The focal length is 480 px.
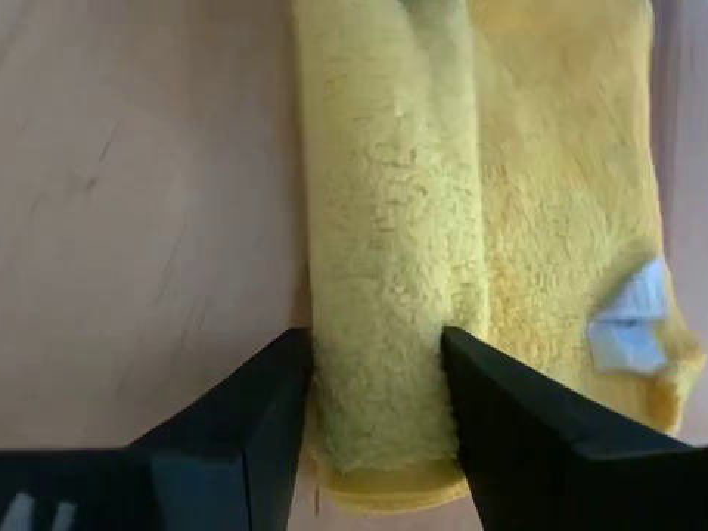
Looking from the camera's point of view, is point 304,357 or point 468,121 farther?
point 468,121

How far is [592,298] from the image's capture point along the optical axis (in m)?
0.130

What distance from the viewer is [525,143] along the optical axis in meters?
0.134

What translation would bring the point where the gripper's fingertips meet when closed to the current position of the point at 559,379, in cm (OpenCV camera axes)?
(4.8, 1.0, 1.4)

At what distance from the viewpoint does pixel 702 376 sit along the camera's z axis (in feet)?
0.465

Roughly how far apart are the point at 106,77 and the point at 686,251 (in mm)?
169

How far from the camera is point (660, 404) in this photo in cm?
12.9

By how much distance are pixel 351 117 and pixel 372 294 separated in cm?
3.9

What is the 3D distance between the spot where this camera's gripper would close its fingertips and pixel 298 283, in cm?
2.2

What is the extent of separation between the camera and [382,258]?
101 mm

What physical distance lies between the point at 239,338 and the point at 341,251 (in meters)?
0.029

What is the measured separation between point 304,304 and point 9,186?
0.218 feet

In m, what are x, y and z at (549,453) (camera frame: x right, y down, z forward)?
(0.025, 0.024, 0.063)

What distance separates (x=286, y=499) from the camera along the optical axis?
3.34 inches

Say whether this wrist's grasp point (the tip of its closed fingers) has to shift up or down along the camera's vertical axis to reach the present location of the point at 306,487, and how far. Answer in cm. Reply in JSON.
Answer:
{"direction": "down", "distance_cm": 2.8}

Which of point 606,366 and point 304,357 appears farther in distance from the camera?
point 606,366

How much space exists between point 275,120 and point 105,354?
0.217ft

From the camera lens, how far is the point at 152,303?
9.8 cm

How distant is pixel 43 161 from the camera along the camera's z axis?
9.7 cm

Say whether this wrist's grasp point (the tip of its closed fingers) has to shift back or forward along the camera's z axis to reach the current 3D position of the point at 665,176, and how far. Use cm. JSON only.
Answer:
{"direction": "forward", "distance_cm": 4.7}

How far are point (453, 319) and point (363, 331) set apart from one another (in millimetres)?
22

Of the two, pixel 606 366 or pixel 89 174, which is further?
pixel 606 366

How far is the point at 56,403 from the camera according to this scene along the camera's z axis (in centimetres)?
8.8

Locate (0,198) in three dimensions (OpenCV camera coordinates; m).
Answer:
(-0.072, -0.014, 0.093)

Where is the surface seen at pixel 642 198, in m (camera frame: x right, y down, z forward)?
(0.081, -0.019, 0.139)
